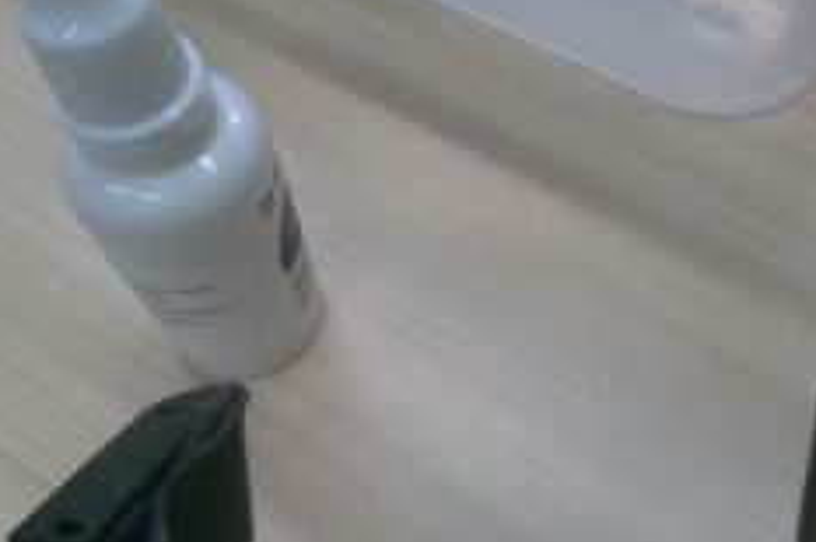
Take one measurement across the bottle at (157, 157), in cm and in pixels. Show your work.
Real span ≈ 2.9 cm
Edges: (68, 202), (256, 108)
Span in the image = √((256 - 68)² + (202 - 108)²) = 210 px
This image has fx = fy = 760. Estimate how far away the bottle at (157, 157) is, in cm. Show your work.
Depth = focal length × real span / span in the image = 760 × 2.9 / 210 = 10.5 cm
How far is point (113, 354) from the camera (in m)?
0.15
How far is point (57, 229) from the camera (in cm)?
16.3
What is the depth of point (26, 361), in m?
0.15
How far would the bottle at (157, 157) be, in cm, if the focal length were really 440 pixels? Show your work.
Depth = focal length × real span / span in the image = 440 × 2.9 / 210 = 6.1 cm
